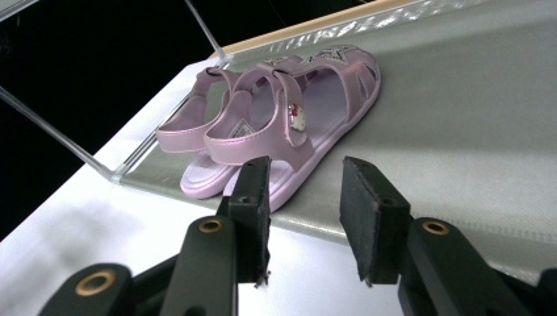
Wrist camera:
Relative to the camera, is point (199,90) nearer than point (447,134)? Answer yes or no.
no
Quick one: depth of point (357,37)? [millimetres] A rough figure will do.
309 millimetres
From the camera's point of view, how much farther is point (41,63) than point (360,107)? [millimetres] A rough figure will do.
662 millimetres
